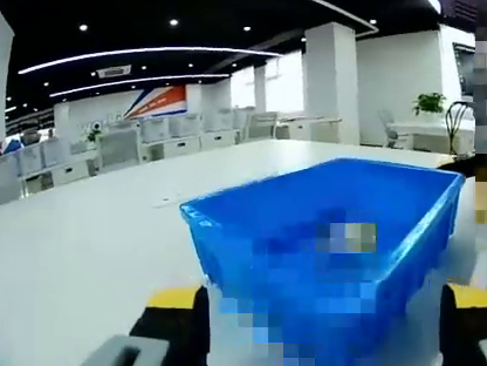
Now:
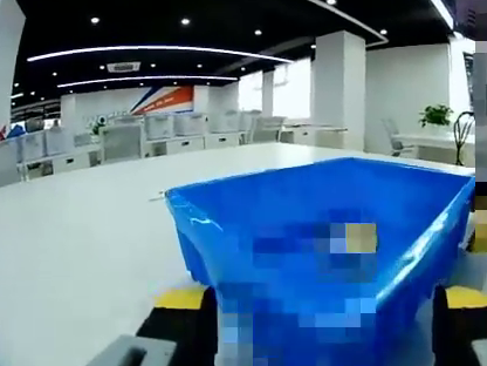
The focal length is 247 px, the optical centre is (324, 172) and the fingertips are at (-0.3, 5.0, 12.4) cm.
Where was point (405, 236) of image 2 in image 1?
[399, 231]
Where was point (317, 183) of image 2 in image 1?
[317, 185]
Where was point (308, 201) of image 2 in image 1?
[309, 202]
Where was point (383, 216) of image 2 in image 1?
[379, 214]
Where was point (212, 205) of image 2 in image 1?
[222, 214]
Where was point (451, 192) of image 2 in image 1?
[440, 189]
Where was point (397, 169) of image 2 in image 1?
[390, 169]
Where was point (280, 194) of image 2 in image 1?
[283, 198]
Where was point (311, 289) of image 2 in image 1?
[315, 283]
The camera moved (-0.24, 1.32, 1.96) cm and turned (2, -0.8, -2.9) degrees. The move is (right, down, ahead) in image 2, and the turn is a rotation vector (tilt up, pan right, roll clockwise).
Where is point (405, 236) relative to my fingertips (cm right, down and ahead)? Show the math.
In image 1: (399, 231)
Lens distortion: small
With the camera's turn undone = (399, 231) rotated by (-2, 0.8, 2.9) degrees = (400, 244)
Disparity in y = 244 - 236 = 8 px, too small to triangulate
Depth ≈ 25.6 cm
Right of the camera ≈ 9.0 cm
Down from the camera ≈ 7.1 cm
Offset = (right, down, depth) - fingertips = (9.0, 7.1, 25.6) - (-0.3, 5.0, 12.4) = (9.3, 2.1, 13.2) cm
Between the fingers? no
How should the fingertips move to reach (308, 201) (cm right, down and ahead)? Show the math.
In image 1: (309, 202)
Lens distortion: small
With the camera's turn undone = (309, 202) rotated by (-2, 0.8, 2.9) degrees = (311, 210)
Disparity in y = 210 - 201 = 9 px, too small to triangulate
Depth ≈ 25.8 cm
Right of the camera = (x - centre x) · depth / focal length = (308 - 324) · 25.8 / 247 = -1.7 cm
Down from the camera = (y - centre y) · depth / focal length = (201 - 172) · 25.8 / 247 = 3.0 cm
Offset = (right, down, depth) - fingertips = (-1.7, 3.0, 25.8) - (-0.3, 5.0, 12.4) = (-1.4, -2.0, 13.4) cm
Between the fingers? no
